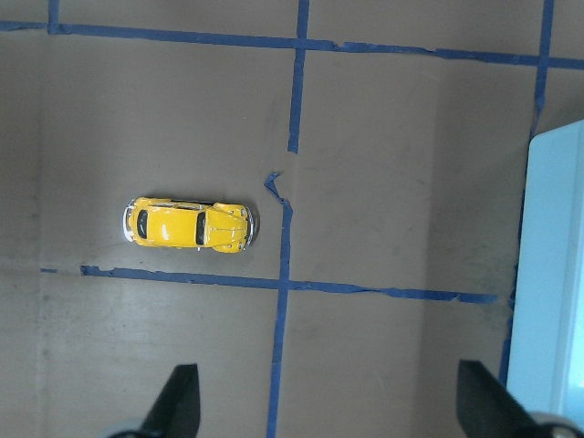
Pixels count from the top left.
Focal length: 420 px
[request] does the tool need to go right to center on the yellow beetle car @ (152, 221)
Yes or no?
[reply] no
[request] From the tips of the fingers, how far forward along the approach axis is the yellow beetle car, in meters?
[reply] 0.234
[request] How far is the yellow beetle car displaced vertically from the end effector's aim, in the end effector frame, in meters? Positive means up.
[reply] 0.035
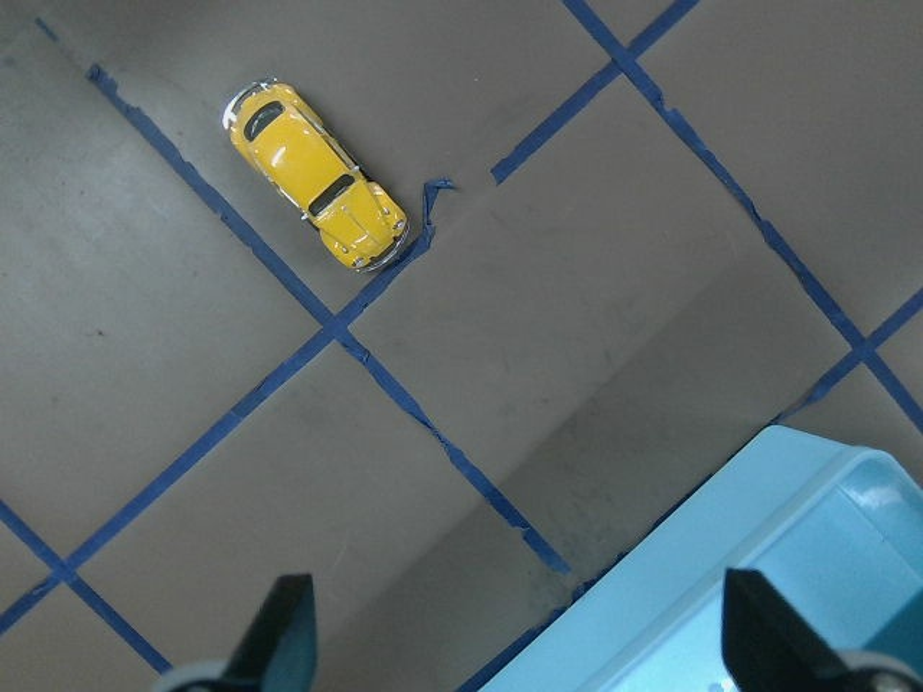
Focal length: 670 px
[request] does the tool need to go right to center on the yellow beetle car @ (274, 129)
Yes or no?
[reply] no
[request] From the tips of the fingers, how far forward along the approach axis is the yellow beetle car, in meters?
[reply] 0.220
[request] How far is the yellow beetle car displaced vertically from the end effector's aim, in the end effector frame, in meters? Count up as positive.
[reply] 0.158
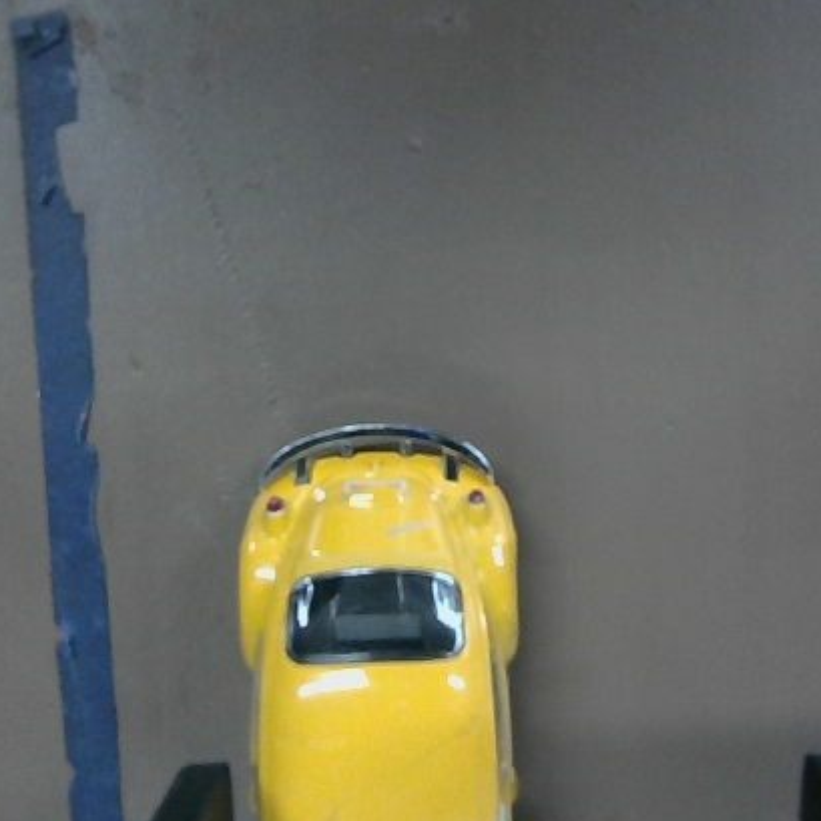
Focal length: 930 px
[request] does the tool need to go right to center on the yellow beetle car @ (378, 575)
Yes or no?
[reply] no
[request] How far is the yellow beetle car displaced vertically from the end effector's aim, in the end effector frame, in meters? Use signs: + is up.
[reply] 0.040
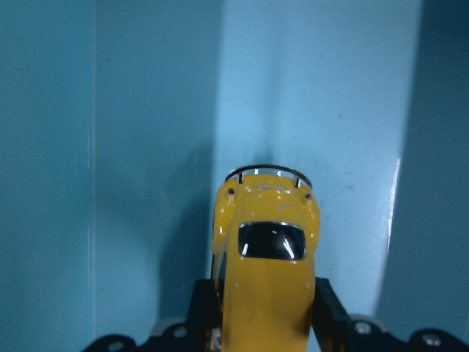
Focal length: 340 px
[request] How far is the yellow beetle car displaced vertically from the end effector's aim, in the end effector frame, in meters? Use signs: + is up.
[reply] 0.044
